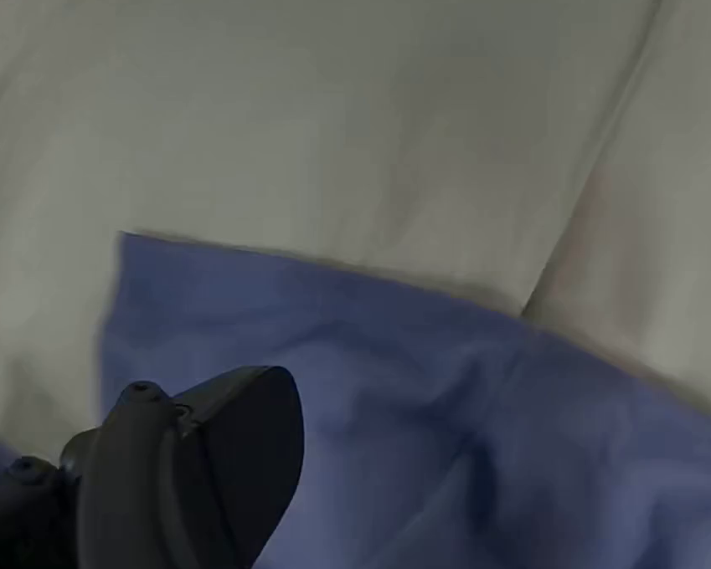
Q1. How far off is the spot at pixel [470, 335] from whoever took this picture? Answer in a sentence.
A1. The camera sees the spot at pixel [470, 335] at a depth of 17.5cm.

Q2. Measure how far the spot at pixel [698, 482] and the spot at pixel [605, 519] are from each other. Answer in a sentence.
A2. The distance from the spot at pixel [698, 482] to the spot at pixel [605, 519] is 3.6cm.

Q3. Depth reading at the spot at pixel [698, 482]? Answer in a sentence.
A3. The spot at pixel [698, 482] lies at roughly 13.4cm from the camera.

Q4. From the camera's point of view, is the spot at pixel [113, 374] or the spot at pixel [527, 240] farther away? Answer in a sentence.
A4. Between the spot at pixel [527, 240] and the spot at pixel [113, 374], the greater distance from the camera belongs to the spot at pixel [113, 374].

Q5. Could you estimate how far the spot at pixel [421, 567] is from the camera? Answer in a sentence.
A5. The image puts the spot at pixel [421, 567] at a depth of 16.1cm.

